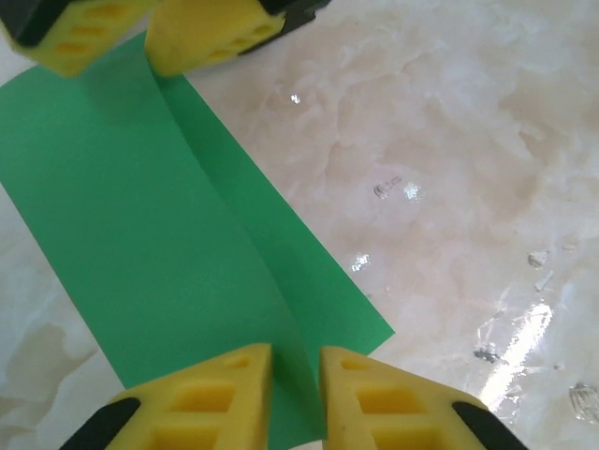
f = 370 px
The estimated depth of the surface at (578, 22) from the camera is 0.193 meters.
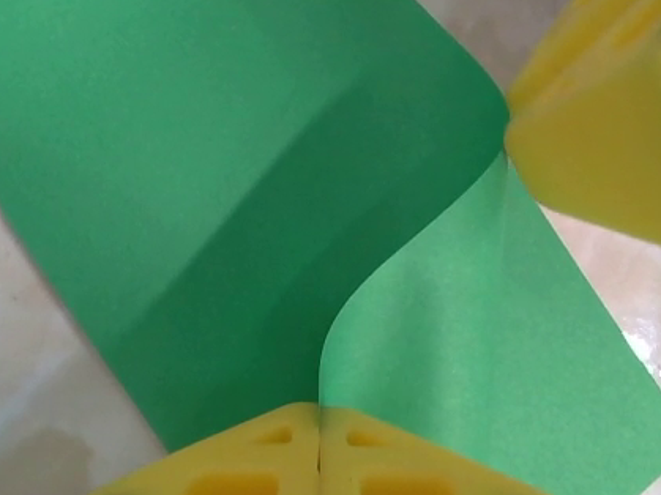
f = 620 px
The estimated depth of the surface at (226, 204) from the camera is 0.117 meters.
